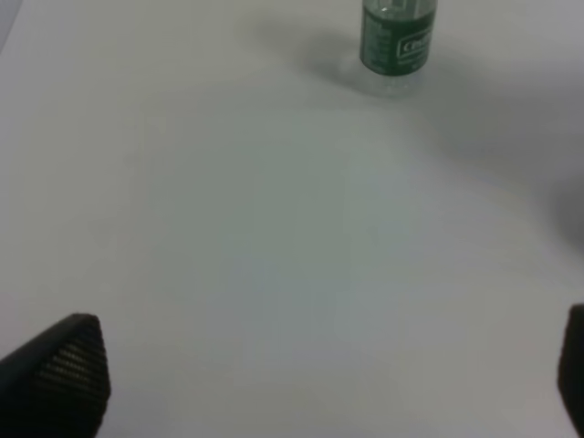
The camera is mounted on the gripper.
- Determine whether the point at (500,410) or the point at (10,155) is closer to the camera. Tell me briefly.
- I'd say the point at (500,410).
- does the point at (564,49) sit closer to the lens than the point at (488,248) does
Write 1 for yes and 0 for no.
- 0
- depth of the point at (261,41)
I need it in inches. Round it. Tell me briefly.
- It's about 20 inches away.
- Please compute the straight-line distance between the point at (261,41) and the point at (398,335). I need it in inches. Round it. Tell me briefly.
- roughly 12 inches
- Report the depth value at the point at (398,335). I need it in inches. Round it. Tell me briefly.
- Around 13 inches.
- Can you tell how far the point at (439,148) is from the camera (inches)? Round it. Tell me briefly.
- It's 17 inches away.
